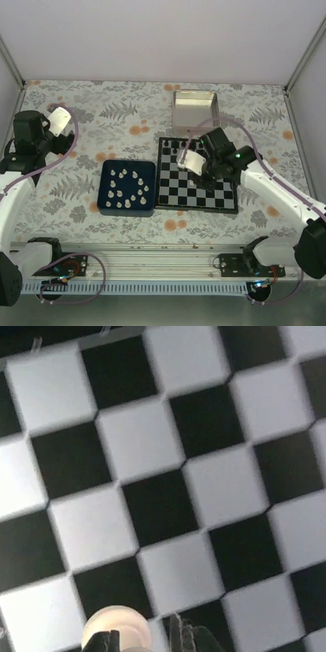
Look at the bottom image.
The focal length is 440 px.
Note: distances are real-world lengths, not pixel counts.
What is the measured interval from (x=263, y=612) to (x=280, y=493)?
0.06 m

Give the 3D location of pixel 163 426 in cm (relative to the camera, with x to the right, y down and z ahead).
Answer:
(0.0, -2.8, 19.8)

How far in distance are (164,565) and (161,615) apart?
23 millimetres

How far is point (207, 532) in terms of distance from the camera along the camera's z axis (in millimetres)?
200

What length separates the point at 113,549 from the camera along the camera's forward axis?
0.19m

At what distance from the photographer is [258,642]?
0.20m

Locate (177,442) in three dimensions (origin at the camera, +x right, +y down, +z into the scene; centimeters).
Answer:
(0.6, -2.1, 19.9)

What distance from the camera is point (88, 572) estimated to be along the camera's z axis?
190 millimetres

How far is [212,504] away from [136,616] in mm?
92

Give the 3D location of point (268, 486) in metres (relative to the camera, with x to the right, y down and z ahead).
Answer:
(0.049, -0.001, 0.205)

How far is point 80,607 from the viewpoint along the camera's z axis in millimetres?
190

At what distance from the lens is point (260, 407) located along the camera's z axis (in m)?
0.21

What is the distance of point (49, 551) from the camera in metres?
0.19

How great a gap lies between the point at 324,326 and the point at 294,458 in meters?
0.07

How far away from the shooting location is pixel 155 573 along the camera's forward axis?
0.20m

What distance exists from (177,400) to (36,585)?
0.10 meters

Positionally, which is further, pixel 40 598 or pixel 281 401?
pixel 281 401

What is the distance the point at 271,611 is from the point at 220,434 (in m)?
0.09

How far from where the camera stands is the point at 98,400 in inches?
7.60
